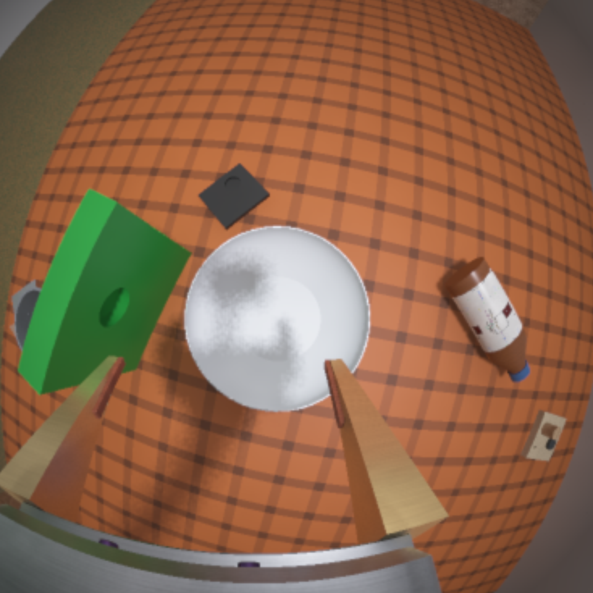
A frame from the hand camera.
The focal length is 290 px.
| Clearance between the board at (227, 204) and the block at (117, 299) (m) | 0.05 |
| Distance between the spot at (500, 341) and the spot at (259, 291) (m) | 0.28 |
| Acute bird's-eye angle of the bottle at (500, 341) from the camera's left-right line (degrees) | 54 |
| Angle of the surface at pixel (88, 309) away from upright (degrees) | 0 |
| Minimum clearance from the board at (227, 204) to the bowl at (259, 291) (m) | 0.04 |
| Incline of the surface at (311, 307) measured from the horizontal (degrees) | 2 |
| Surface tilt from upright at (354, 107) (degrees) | 90 |
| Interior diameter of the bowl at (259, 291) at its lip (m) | 0.18 |
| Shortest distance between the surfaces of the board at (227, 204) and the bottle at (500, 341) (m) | 0.23 |
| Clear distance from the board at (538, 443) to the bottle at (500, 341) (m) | 0.11 |
